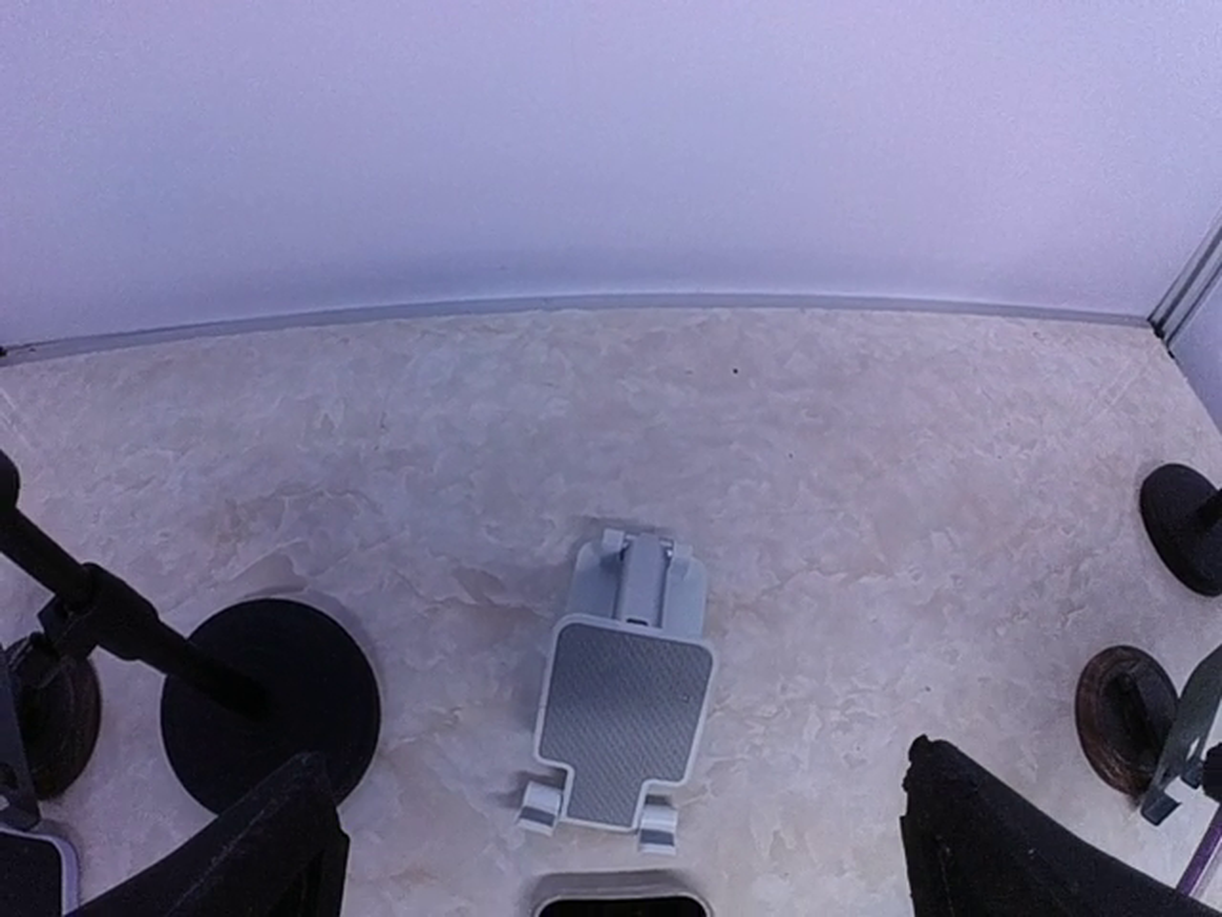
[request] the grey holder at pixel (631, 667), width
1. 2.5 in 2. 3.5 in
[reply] 1
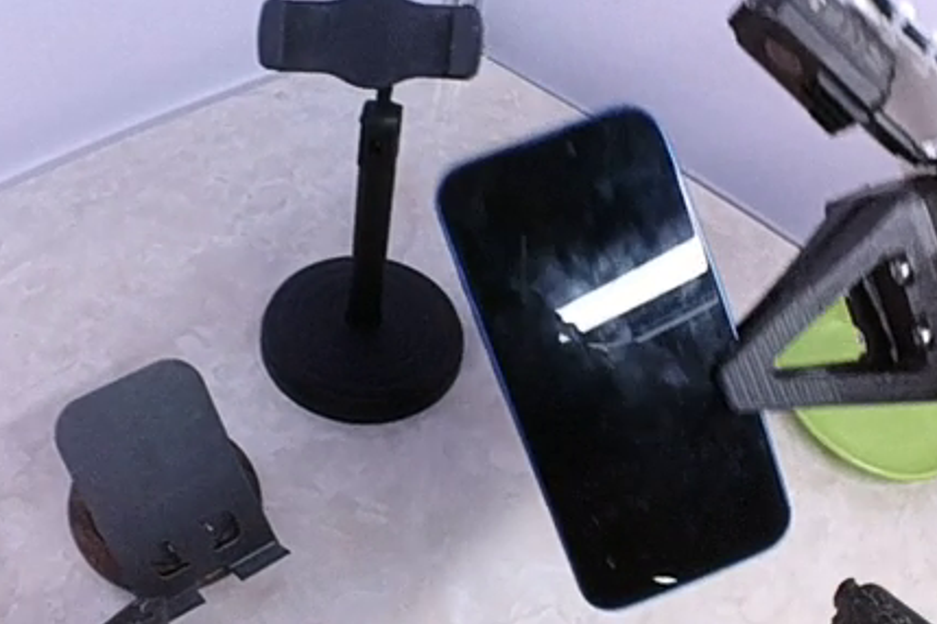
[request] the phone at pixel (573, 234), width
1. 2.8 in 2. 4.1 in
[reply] 1
